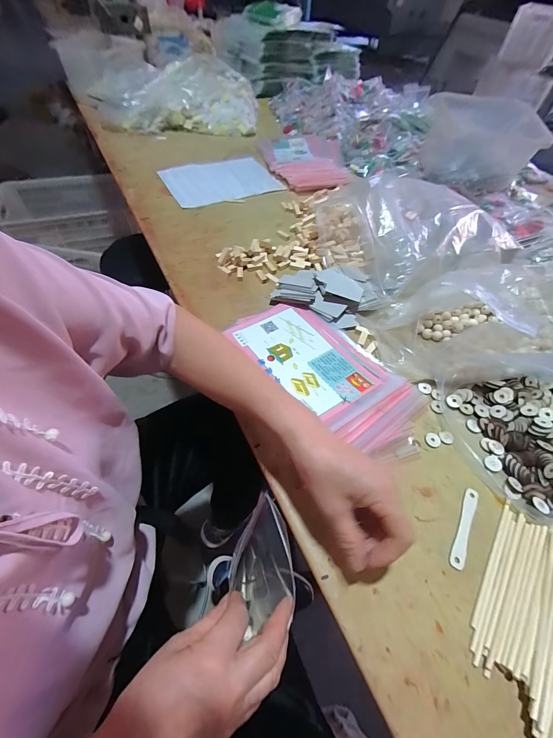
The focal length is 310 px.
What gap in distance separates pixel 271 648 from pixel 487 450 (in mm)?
343

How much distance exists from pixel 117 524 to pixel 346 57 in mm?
1956

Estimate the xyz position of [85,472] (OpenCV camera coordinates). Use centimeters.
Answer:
(-17.4, 9.4, 27.9)

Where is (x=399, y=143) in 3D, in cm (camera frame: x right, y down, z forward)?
(36.0, -66.2, 90.1)

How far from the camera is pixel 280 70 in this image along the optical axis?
4.292 ft

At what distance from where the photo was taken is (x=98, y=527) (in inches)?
12.10

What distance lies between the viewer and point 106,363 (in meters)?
0.315

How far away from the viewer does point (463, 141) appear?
78.1 centimetres

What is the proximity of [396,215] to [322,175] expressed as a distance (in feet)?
1.168

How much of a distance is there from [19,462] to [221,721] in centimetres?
23.3

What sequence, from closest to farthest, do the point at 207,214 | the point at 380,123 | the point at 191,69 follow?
the point at 207,214
the point at 380,123
the point at 191,69

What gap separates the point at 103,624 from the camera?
0.296 metres

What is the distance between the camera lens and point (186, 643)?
240 mm

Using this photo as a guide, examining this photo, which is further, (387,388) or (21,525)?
(387,388)

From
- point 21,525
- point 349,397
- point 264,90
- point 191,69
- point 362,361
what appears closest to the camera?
point 21,525

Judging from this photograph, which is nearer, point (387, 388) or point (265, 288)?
point (387, 388)

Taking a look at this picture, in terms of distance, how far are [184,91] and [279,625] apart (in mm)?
1305

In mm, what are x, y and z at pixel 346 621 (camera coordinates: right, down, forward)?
(66, 239, 291)

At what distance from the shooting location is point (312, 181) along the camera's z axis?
78.7 cm

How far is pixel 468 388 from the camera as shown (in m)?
0.448

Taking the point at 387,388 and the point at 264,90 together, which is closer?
the point at 387,388

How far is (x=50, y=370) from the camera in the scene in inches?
10.15

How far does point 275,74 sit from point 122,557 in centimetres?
178.4
